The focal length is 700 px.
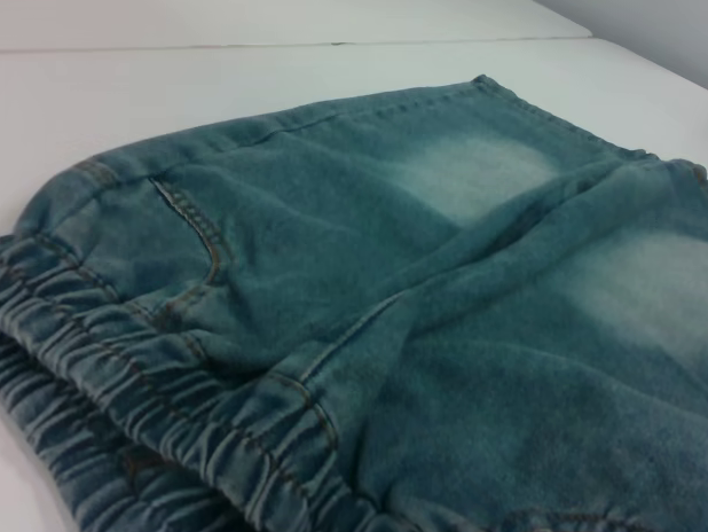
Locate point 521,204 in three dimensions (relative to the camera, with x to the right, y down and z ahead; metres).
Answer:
(0.098, -0.036, 0.410)

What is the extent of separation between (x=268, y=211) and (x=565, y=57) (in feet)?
1.812

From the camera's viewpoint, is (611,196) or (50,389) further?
(611,196)

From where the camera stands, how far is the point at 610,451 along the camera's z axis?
27.8 centimetres

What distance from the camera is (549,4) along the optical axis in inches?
40.49

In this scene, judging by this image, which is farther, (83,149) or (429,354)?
(83,149)

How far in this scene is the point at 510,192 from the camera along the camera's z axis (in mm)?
462

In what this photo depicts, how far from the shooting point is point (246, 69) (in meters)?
0.507

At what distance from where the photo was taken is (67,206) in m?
0.303

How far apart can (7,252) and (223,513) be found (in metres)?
0.135

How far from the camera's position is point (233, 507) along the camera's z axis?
0.716 ft

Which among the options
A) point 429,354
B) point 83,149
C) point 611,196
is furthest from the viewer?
point 611,196

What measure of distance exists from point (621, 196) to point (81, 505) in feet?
1.181

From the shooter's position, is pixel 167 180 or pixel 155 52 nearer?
pixel 167 180

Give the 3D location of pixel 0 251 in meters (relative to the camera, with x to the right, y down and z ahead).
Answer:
(-0.135, -0.006, 0.268)

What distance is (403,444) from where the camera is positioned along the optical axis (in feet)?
0.849

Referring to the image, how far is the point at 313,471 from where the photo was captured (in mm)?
230

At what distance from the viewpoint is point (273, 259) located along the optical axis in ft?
1.070

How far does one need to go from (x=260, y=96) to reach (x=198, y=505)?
12.68 inches

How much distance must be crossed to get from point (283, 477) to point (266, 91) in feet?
1.068

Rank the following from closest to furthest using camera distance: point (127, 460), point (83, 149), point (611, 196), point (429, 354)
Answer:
point (127, 460), point (429, 354), point (83, 149), point (611, 196)

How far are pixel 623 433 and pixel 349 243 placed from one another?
0.504 feet

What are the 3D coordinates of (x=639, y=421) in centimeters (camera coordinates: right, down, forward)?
(11.7, 6.4, 29.1)
